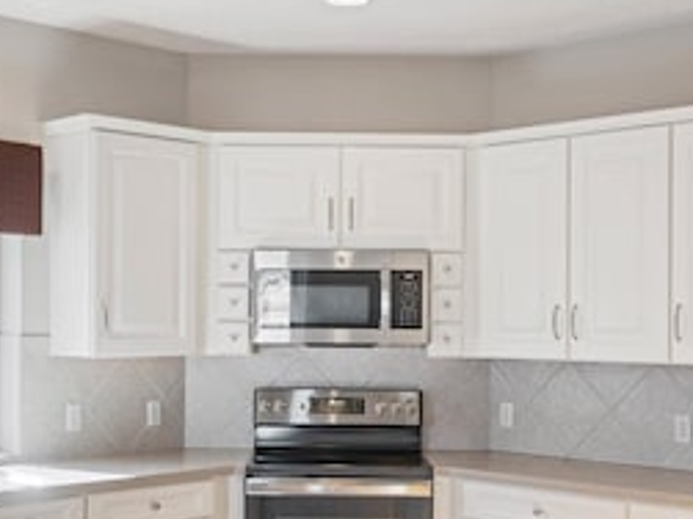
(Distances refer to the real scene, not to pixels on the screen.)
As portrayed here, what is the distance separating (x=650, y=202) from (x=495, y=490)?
118 centimetres

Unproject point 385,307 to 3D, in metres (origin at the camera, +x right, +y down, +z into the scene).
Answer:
(0.15, 0.19, 4.70)

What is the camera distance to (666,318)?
166 inches

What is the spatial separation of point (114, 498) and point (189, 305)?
893 mm

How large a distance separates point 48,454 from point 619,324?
220 centimetres

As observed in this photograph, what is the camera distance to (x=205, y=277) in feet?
15.7

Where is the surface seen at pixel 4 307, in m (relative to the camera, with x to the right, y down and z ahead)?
(-1.30, 0.18, 4.59)

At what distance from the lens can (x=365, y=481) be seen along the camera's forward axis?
4486 mm

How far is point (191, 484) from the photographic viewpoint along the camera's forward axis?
4406 millimetres

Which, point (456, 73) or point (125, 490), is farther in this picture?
point (456, 73)

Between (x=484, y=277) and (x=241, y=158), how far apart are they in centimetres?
107

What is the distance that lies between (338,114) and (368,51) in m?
0.30

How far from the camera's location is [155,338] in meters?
4.63

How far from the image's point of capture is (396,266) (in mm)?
4722

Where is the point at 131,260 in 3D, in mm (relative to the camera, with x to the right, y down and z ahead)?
(-810, 6, 4543)

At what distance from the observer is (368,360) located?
199 inches

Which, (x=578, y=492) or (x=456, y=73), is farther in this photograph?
(x=456, y=73)

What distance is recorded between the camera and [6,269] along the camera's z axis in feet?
15.1

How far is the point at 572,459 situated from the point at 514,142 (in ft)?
4.23

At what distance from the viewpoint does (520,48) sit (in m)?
4.98
